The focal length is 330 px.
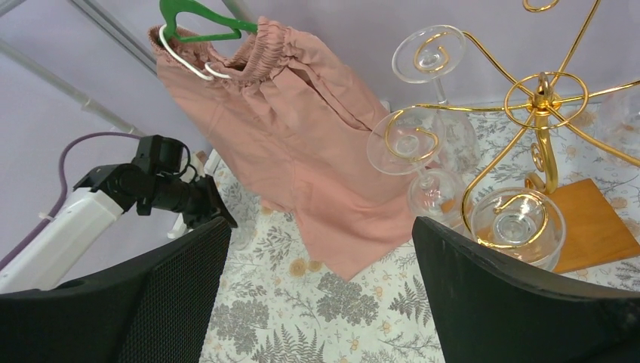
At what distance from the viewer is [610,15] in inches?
18.11

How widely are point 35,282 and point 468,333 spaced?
49.1 cm

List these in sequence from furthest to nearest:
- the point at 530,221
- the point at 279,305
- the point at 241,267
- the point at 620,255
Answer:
the point at 241,267
the point at 279,305
the point at 620,255
the point at 530,221

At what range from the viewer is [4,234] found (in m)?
0.59

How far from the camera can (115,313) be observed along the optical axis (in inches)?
2.74

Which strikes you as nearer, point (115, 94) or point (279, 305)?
point (279, 305)

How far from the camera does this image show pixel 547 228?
21.3 centimetres

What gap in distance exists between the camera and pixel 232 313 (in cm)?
68.9

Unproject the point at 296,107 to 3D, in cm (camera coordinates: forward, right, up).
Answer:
(40.6, -3.3, 9.7)

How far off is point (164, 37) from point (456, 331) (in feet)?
1.71

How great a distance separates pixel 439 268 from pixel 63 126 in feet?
2.63

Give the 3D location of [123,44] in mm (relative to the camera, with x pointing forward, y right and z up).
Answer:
(748, -462, 324)

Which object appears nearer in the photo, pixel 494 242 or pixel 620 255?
pixel 494 242

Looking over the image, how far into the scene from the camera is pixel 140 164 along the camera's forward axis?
1.704 feet

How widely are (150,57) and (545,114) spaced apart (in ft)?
2.78

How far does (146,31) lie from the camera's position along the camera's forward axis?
727 mm

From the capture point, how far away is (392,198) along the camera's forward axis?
56.2 centimetres

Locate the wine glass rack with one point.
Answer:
[543, 98]
